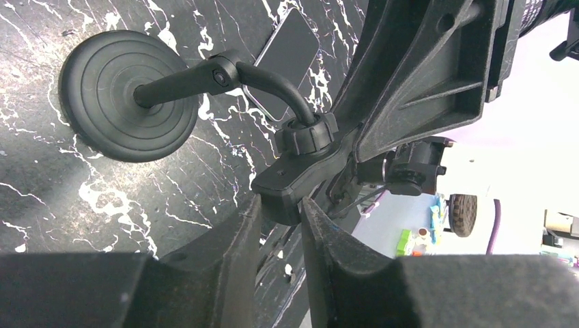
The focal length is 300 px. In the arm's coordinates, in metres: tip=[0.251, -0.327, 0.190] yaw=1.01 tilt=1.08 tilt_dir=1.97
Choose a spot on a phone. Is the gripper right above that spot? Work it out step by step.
Phone: at (288, 54)
Spot straight below the gripper: (279, 202)
Error right in the picture ~ 0.196 m
Error up in the picture ~ 0.152 m
Picture right, in the arm's axes = (cos(yaw), sin(yaw)) = (cos(1.01), sin(1.01)) = (0.532, 0.847)
Picture up, in the arm's axes = (-sin(yaw), cos(yaw)) = (-0.847, 0.532)
Move = error right * picture right + error up * picture up = 0.196 * (0.532, 0.847) + 0.152 * (-0.847, 0.532) = (-0.024, 0.247) m
Goal = tip + move = (0.251, -0.327) + (-0.024, 0.247) = (0.227, -0.080) m
Distance to move = sqrt((-0.024)**2 + 0.247**2) = 0.248 m
Lined up (within 0.02 m)? 0.248 >= 0.02, so no
